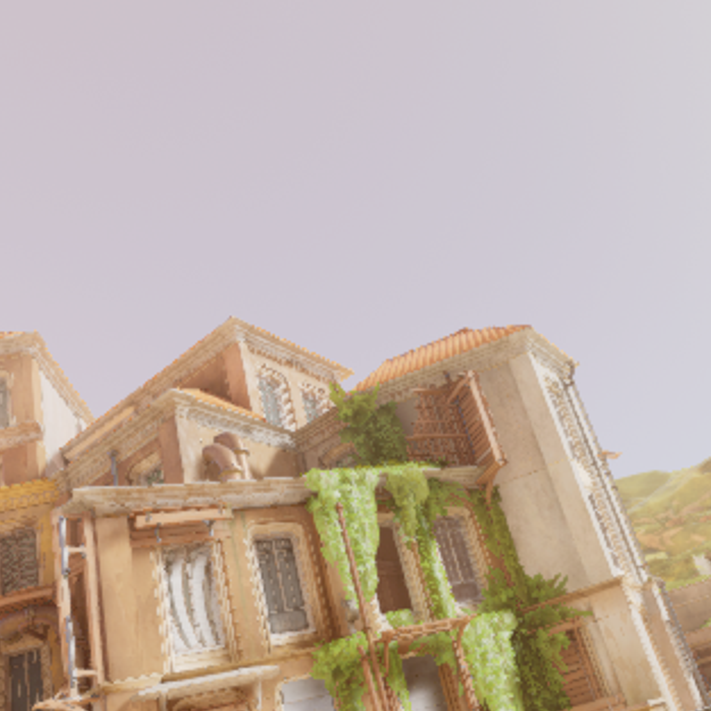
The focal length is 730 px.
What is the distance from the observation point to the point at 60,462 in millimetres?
30570

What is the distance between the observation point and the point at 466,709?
17.3 meters

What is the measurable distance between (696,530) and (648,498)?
16.8 ft

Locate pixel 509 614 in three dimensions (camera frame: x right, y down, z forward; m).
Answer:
(4.31, 7.24, 19.04)

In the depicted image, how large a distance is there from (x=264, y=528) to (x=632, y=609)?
10.2m

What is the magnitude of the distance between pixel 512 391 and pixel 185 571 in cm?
1125

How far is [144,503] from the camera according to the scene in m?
18.0

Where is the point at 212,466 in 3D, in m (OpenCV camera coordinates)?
(-4.18, 3.48, 22.14)

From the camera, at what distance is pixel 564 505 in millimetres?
20393

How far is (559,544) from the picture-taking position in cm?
2008

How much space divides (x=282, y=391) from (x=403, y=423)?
564 cm

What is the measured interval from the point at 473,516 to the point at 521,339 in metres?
6.00

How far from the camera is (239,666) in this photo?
16.3 metres

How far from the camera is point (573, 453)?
23219 mm

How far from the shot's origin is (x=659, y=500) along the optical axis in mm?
36287

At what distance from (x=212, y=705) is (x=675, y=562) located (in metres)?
20.4

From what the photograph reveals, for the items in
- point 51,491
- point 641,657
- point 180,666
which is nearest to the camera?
point 180,666

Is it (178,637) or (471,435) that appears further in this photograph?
(471,435)

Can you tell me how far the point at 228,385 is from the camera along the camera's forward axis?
2598cm

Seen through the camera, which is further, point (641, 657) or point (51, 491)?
point (51, 491)

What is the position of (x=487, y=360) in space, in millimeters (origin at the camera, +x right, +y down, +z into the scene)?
(4364, 265, 23497)

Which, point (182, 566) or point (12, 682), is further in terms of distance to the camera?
point (12, 682)

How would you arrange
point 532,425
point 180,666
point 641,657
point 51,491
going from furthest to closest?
point 51,491, point 532,425, point 641,657, point 180,666
